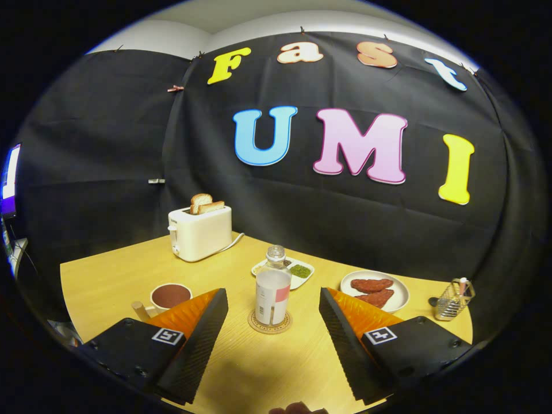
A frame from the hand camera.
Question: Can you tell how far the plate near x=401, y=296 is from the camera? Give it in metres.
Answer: 0.357 m

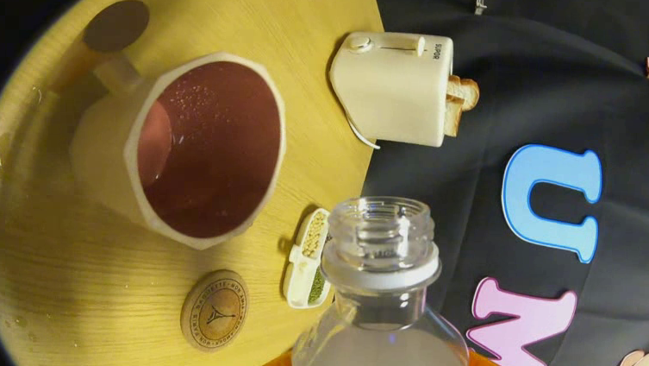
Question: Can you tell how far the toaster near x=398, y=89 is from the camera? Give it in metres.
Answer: 0.343 m

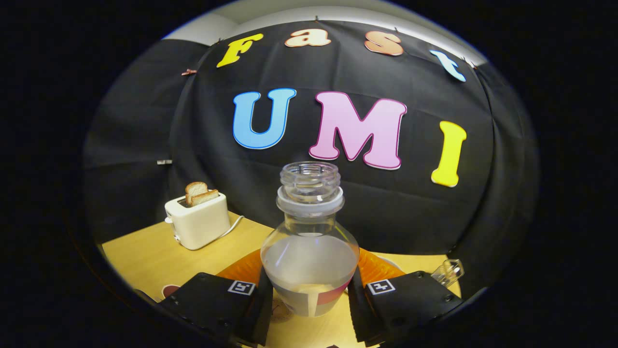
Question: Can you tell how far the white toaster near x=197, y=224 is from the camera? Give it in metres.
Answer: 0.375 m

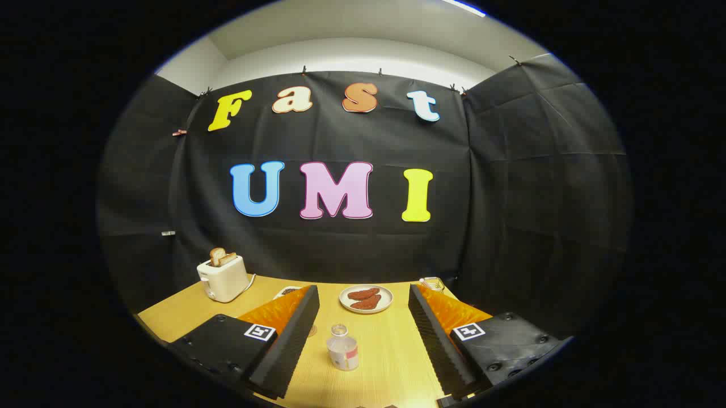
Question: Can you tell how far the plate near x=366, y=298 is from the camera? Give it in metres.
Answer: 0.623 m

